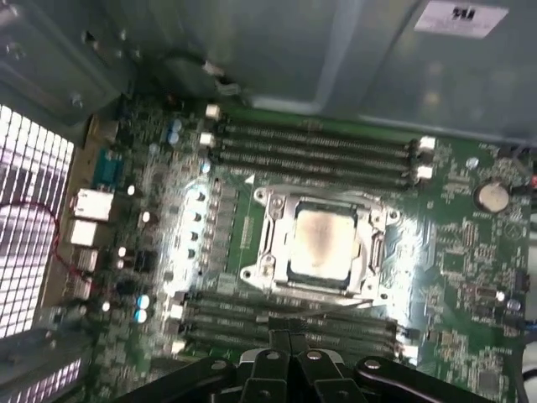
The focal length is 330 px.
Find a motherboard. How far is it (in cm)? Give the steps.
Position in the image: (258, 214)
Opposite edges: (96, 248), (526, 260)
Size in the image = sqrt((526 - 96)**2 + (260 - 248)**2) = 430 px
Real size ~ 29.6 cm
Distance from the camera = focal length * real size / size in the image = 330 * 29.6 / 430 = 22.7 cm
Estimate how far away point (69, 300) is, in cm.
21.9
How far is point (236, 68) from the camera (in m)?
0.20
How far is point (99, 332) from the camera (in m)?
0.23
